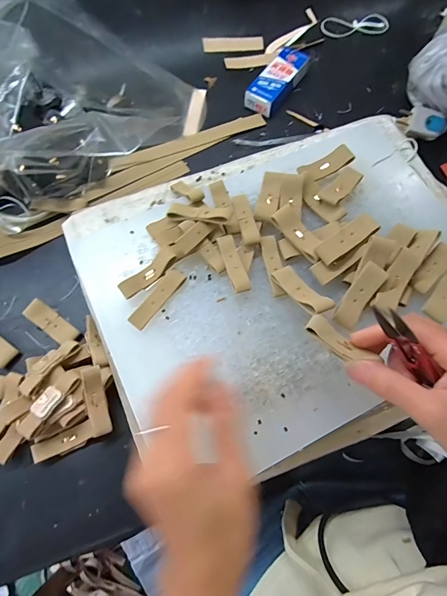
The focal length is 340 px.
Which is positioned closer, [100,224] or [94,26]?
[100,224]

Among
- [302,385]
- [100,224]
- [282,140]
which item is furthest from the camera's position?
[282,140]

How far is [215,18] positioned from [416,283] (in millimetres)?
464

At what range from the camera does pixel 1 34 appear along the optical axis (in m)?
0.335

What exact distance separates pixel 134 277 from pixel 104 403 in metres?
0.115

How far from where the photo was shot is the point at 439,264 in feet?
1.051

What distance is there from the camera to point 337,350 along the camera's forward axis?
0.246 metres

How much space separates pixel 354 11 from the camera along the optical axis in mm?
533

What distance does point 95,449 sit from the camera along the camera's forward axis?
0.984 ft

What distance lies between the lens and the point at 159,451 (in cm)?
19.3

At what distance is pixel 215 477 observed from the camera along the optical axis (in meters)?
0.190

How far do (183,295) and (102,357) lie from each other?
0.093 meters

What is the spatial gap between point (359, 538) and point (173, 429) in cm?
23.1

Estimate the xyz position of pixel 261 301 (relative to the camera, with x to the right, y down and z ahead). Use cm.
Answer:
(3.5, 0.3, 31.1)

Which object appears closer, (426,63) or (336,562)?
(336,562)

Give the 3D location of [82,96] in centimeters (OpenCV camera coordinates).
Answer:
(-17.3, -24.7, 41.7)

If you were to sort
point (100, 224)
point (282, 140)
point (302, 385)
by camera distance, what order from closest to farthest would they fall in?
point (302, 385) < point (100, 224) < point (282, 140)

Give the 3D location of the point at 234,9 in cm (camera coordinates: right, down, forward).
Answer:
(1.6, -41.8, 49.3)

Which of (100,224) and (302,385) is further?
(100,224)

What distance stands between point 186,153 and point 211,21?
22.6 cm

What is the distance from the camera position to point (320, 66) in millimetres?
490

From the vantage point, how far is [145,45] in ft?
1.527

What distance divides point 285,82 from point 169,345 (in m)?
0.379
